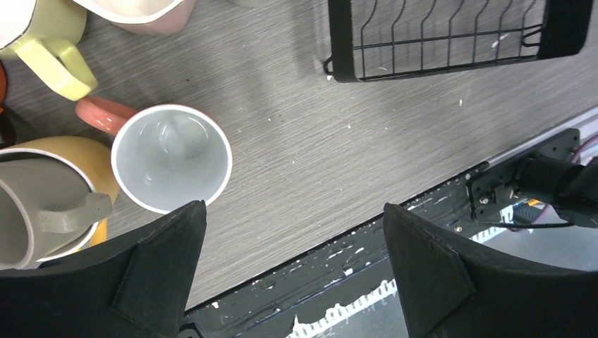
Input: Does the left side of the frame lie nearer to the grey-white cup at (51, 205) than the right side does?
Output: yes
Input: Looking at a transparency of this image from the side where it reads correctly, is the grey-white cup to the right or left?
Output: left
Input: Dragging the dish rack at (399, 39) to the left in the image: toward the centre or away from the centre?
Output: toward the centre
